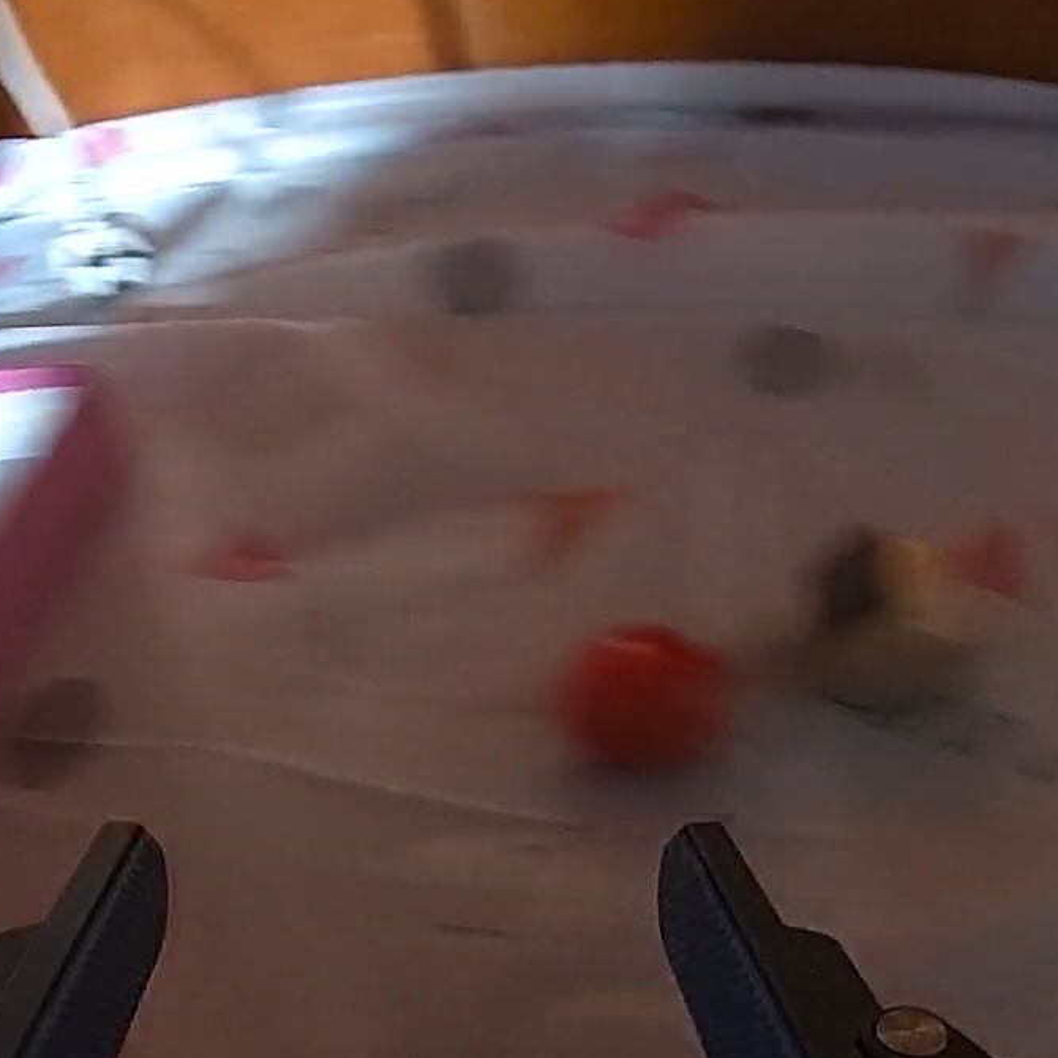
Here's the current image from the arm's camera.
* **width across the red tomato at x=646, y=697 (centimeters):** 3
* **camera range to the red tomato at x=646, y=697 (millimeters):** 170
